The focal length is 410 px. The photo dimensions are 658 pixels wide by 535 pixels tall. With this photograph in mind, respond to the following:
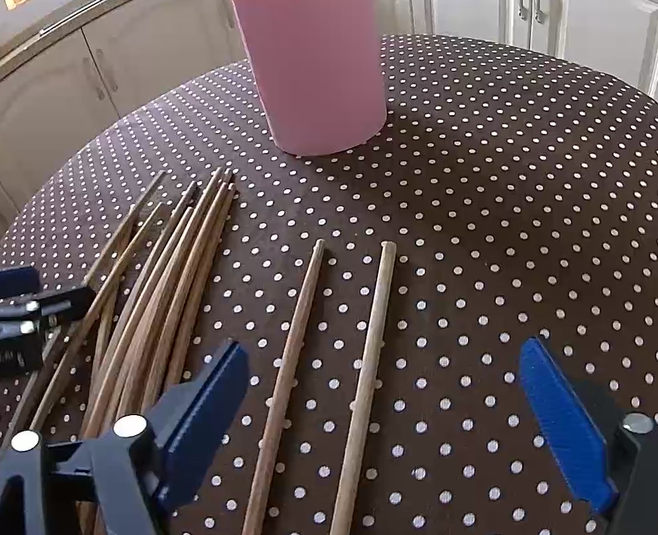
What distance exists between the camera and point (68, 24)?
2.623ft

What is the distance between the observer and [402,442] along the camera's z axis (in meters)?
0.15

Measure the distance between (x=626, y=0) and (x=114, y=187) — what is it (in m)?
1.04

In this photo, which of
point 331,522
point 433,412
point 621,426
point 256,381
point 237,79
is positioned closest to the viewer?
point 621,426

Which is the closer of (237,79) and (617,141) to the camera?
(617,141)

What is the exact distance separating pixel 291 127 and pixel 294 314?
0.457 ft

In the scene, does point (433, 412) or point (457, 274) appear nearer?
point (433, 412)

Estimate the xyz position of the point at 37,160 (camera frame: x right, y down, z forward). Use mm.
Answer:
(-876, -285, 947)

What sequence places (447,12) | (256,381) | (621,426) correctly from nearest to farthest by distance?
(621,426)
(256,381)
(447,12)

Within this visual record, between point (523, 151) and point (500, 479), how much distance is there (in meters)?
0.20

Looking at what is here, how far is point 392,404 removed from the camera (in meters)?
0.16

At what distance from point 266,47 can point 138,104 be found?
1077 mm

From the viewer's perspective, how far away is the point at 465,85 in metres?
0.29

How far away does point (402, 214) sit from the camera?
8.73 inches

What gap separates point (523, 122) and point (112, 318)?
0.984ft

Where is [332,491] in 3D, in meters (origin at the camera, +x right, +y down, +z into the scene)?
(-0.001, 0.087, 0.141)

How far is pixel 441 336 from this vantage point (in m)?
0.17

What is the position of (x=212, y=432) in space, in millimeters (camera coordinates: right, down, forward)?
(-29, 40, 90)

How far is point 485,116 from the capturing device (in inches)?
10.42

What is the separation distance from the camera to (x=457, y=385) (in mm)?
158

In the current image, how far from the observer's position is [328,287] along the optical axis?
20.3cm

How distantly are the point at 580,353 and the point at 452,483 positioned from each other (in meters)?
0.08

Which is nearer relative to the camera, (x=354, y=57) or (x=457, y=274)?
(x=457, y=274)
